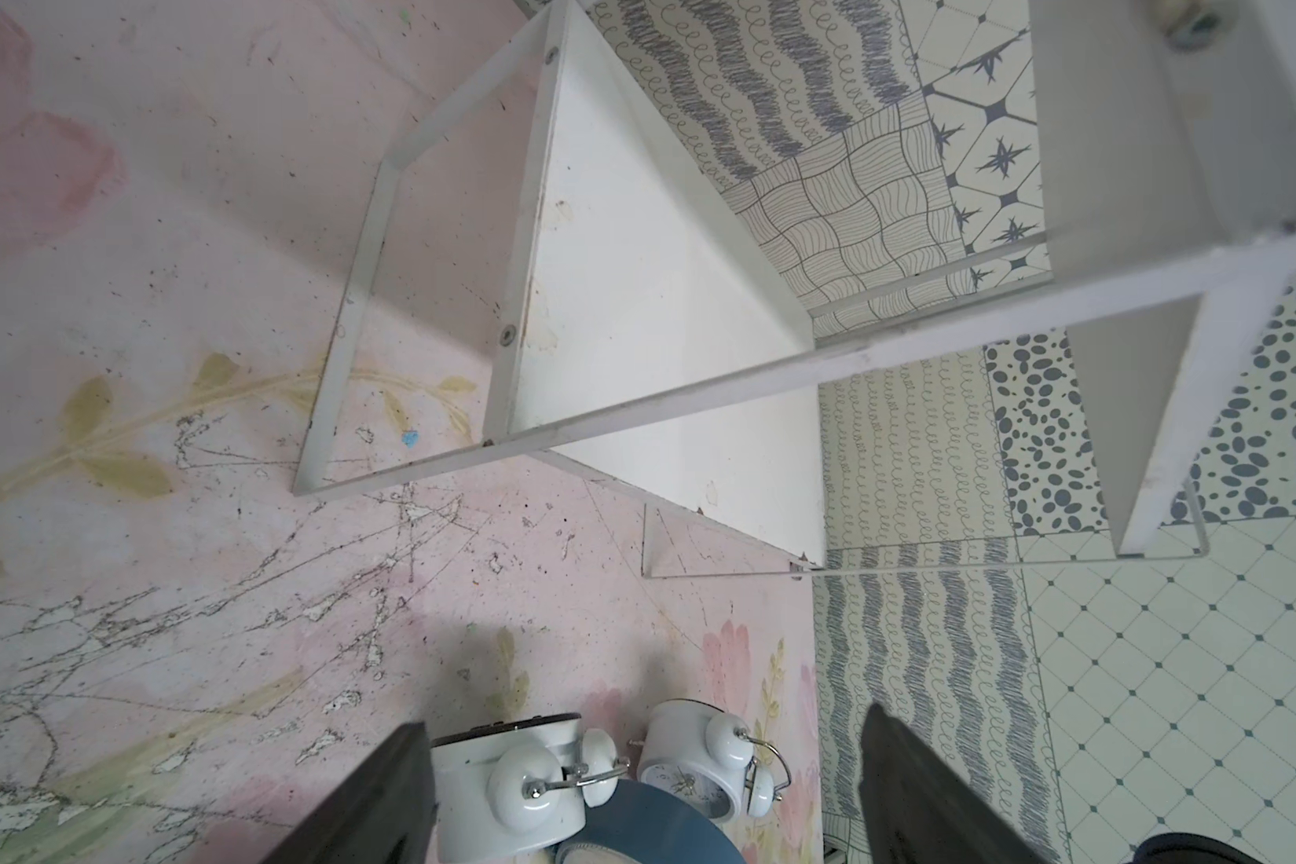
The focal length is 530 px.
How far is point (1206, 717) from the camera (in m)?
0.563
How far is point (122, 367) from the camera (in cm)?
21.8
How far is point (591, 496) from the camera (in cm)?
43.5
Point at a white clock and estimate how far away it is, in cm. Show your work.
Position in the image: (698, 761)
Opposite edges: (648, 726), (779, 798)
Size in the image = √((779 − 648)² + (798 − 726)²) = 149 px
Actual size ≈ 10.8 cm
Depth = focal length × actual size ÷ size in the image = 530 × 10.8 ÷ 149 = 38.4 cm
